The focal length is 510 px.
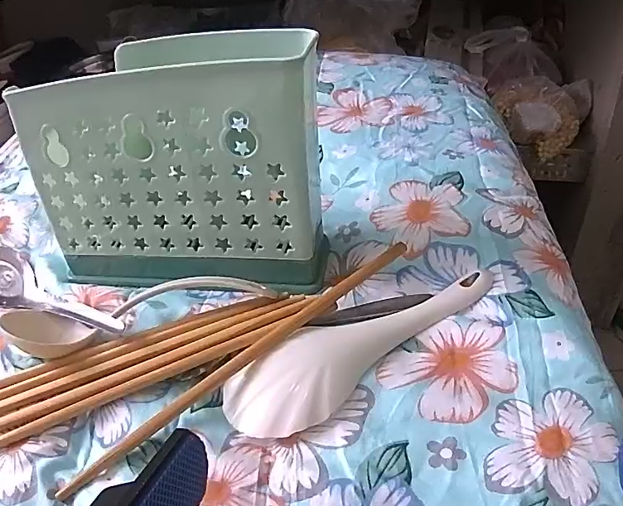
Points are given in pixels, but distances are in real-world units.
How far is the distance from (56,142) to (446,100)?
0.36m

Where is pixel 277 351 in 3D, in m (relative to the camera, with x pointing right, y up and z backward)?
(-0.018, -0.051, -0.264)

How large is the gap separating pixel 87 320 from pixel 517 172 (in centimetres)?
34.2

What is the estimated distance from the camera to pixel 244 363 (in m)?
0.26

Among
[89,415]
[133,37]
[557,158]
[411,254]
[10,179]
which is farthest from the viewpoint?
[133,37]

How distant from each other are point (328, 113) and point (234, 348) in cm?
26.0

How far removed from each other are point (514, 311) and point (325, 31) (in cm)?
60.3

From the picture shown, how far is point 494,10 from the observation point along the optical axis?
33.94 inches

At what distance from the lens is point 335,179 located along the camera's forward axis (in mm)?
392

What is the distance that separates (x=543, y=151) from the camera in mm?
659

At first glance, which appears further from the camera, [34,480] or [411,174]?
[411,174]

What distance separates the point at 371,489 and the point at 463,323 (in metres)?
0.11

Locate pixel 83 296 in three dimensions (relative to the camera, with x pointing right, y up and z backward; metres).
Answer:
(-0.154, -0.026, -0.317)

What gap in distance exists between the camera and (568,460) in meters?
0.20

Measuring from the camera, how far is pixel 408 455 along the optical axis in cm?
22.1

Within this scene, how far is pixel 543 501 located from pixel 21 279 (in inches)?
14.49

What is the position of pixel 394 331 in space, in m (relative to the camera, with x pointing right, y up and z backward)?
(0.045, -0.043, -0.274)

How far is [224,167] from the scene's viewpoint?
0.895 feet

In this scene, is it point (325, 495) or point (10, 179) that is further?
point (10, 179)

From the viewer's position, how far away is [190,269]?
1.049ft

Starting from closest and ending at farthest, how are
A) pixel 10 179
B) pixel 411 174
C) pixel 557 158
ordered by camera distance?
pixel 411 174 → pixel 10 179 → pixel 557 158

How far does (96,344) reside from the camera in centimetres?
28.2

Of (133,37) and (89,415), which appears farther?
(133,37)
